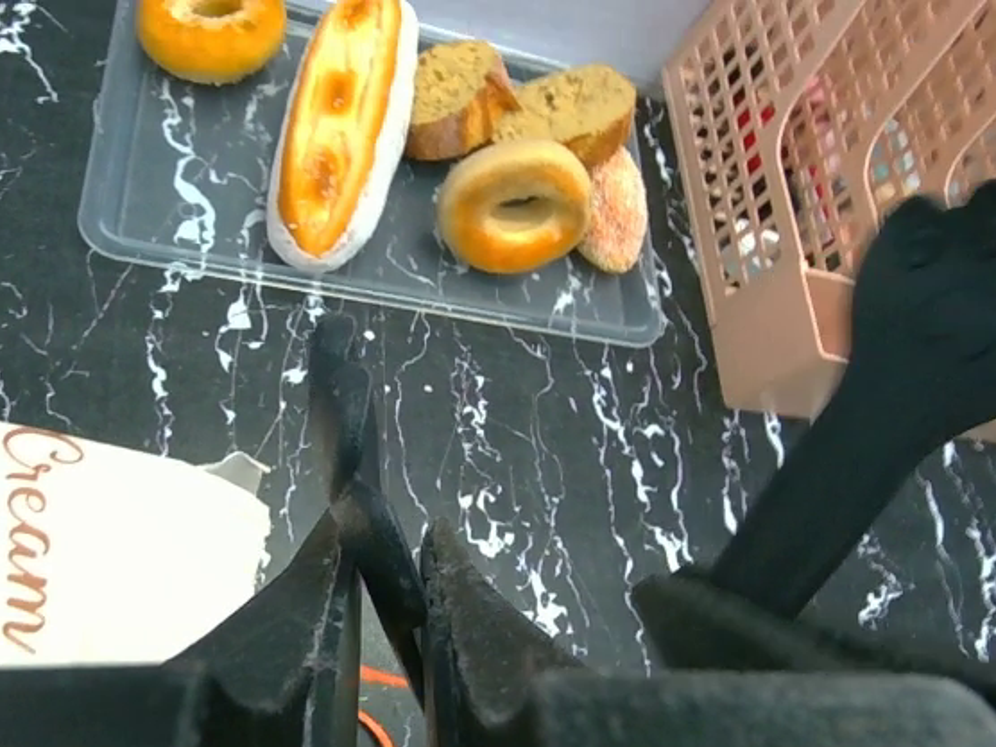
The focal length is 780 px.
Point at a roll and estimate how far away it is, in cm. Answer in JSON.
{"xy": [339, 151], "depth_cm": 44.9}
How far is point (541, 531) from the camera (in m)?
0.474
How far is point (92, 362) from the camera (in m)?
0.418
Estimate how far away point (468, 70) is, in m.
0.527
